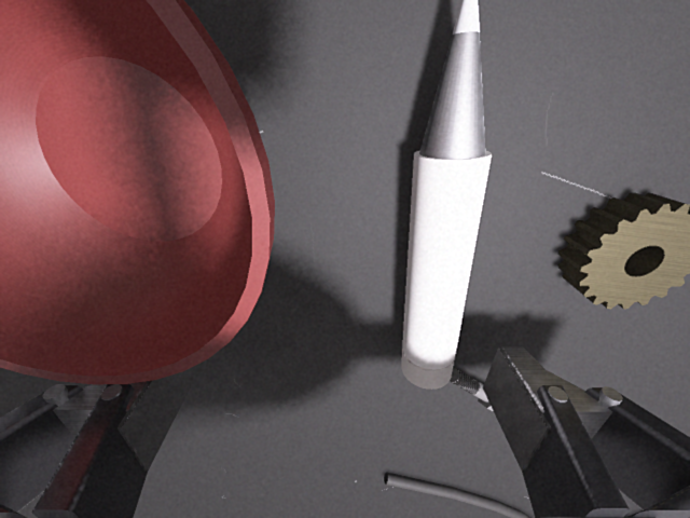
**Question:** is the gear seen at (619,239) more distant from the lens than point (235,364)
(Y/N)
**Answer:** N

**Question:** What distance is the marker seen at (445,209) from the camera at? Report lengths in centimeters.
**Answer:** 7.1 cm

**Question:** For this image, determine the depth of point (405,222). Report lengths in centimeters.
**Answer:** 9.2 cm

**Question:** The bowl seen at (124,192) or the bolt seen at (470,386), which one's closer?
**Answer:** The bowl

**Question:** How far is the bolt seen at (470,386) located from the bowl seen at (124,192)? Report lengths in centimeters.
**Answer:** 13.8 cm

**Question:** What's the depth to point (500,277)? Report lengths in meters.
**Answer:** 0.101 m

